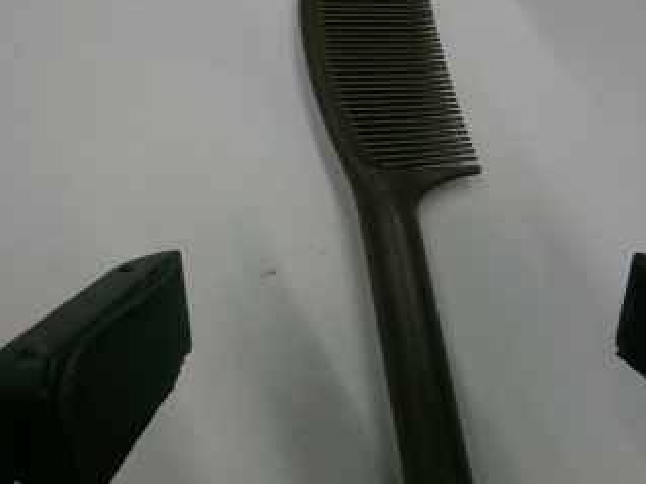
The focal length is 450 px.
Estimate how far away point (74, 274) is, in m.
0.135
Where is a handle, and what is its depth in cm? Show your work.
Pixel: (434, 456)
Edges: (383, 345), (441, 335)
Size in pixels = sqrt((441 - 383)**2 + (345 - 335)**2) = 59 px
True size ~ 1.7 cm
Distance from the camera = focal length * true size / size in pixels = 450 * 1.7 / 59 = 13.0 cm
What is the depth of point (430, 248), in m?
0.150
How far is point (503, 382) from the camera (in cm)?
14.1
